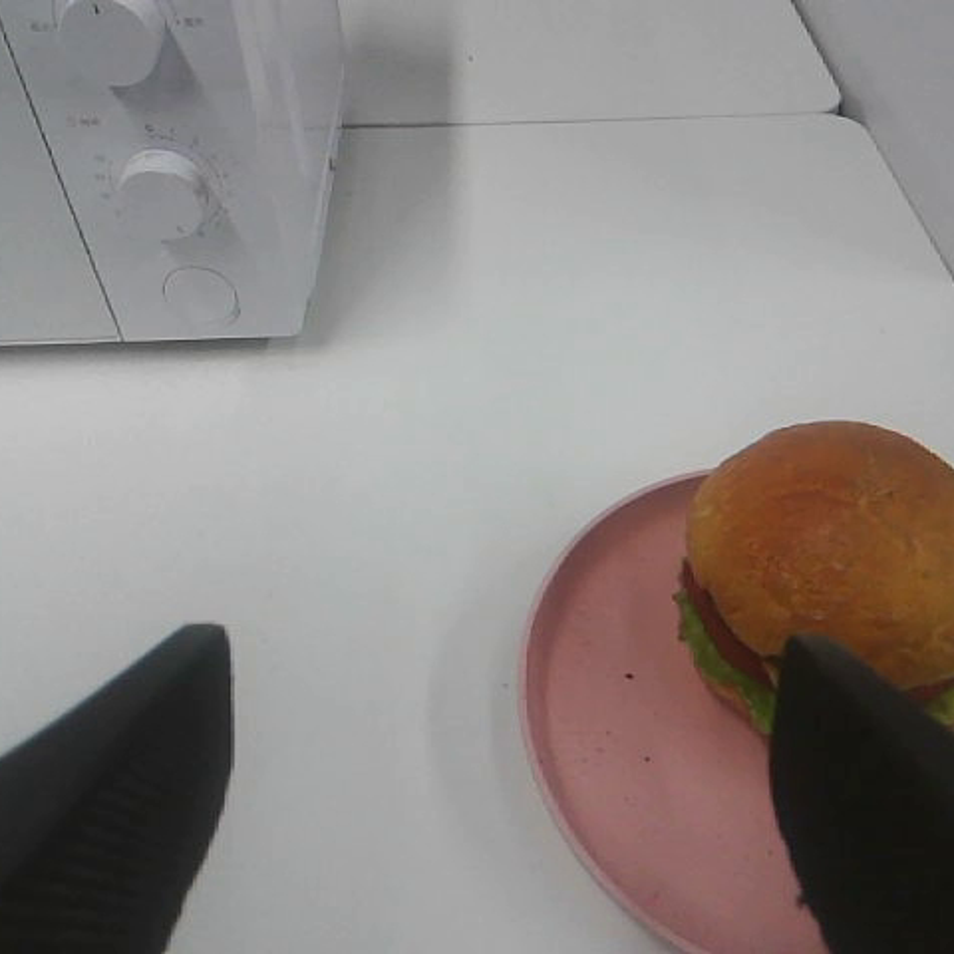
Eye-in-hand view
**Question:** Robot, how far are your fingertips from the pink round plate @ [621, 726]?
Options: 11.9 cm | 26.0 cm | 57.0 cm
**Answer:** 26.0 cm

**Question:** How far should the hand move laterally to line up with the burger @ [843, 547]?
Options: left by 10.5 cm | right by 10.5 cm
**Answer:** right by 10.5 cm

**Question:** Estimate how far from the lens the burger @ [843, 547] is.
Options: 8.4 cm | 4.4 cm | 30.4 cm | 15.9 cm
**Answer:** 30.4 cm

